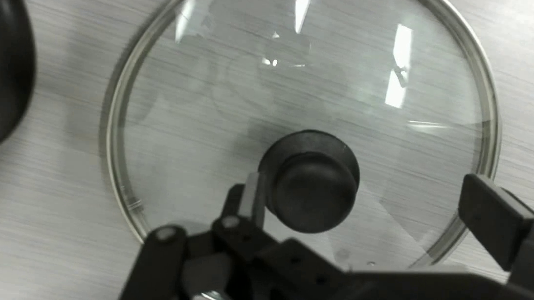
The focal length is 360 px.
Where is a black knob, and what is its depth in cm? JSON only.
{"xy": [309, 170], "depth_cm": 17.5}
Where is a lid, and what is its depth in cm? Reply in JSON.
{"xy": [283, 51], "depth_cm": 21.7}
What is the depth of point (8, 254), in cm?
25.8
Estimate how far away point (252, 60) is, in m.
0.218
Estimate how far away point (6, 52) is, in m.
0.105
